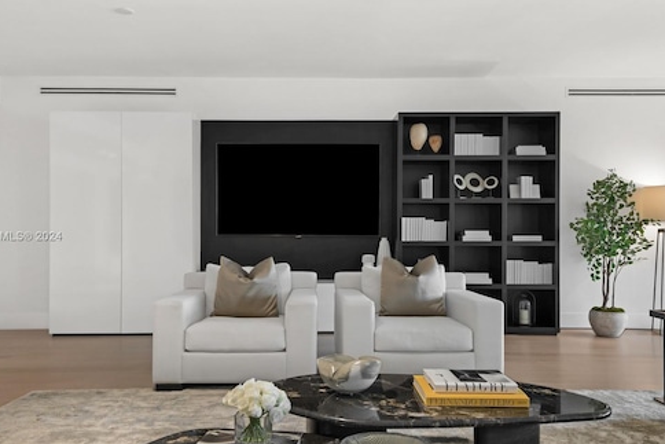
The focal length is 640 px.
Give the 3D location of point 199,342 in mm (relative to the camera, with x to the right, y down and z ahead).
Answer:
(-871, 794, 4161)

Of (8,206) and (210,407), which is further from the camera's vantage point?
(8,206)

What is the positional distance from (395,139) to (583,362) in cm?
301

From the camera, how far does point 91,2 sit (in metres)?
4.59

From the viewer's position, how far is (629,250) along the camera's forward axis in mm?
6701

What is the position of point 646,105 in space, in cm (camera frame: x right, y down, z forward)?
(335, -125, 688)

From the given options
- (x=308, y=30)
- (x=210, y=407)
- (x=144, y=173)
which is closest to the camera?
(x=210, y=407)

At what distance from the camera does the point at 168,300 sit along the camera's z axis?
167 inches

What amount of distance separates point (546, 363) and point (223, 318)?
2.57 meters

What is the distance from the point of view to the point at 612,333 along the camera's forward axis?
6.29 metres

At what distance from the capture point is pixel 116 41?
219 inches

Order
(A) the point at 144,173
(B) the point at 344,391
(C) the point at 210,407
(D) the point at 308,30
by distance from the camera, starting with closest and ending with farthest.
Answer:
(B) the point at 344,391 → (C) the point at 210,407 → (D) the point at 308,30 → (A) the point at 144,173

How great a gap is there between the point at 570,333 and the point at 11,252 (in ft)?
19.4

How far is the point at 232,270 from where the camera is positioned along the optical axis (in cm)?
463

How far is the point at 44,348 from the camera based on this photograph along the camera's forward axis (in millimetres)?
5662

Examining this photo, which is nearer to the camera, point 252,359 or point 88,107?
point 252,359

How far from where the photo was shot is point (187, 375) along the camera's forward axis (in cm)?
415

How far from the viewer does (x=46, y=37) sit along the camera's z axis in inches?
214

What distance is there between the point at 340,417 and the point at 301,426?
3.54 feet

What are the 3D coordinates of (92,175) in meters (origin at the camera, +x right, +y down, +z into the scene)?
(-2.40, -0.47, 6.36)

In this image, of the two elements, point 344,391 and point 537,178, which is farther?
point 537,178

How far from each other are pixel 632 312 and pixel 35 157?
659 cm

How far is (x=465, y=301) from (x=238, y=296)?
159 centimetres
